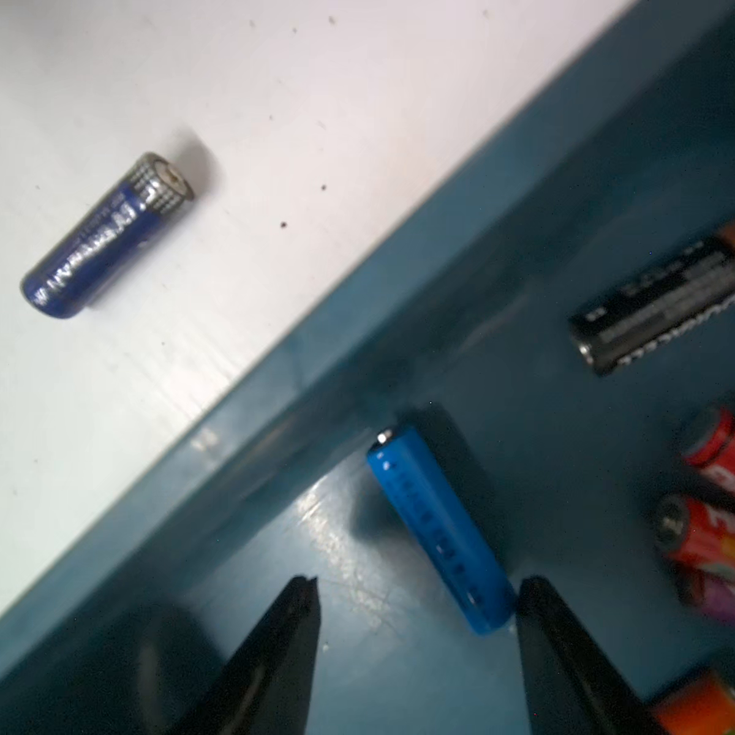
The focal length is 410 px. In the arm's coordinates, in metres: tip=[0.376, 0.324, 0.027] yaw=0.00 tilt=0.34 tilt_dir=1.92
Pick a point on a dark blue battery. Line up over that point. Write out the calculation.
Dark blue battery: pixel (108, 235)
Going straight down, the gripper lands at: (415, 559)
Error right in the picture ≈ -0.074 m
Error up in the picture ≈ 0.077 m
Picture right, in the arm's axes = (cos(yaw), sin(yaw)) = (cos(0.00), sin(0.00)) = (1.000, 0.000)
Picture up, in the arm's axes = (-sin(yaw), cos(yaw)) = (0.000, 1.000)
Move = error right × picture right + error up × picture up = -0.074 × (1.000, 0.000) + 0.077 × (0.000, 1.000) = (-0.074, 0.077) m
Goal = tip + move = (0.376, 0.324) + (-0.074, 0.077) = (0.302, 0.401) m
Distance to move = √((-0.074)² + 0.077²) = 0.107 m
Already lined up (within 0.02 m)? 0.107 ≥ 0.02, so no
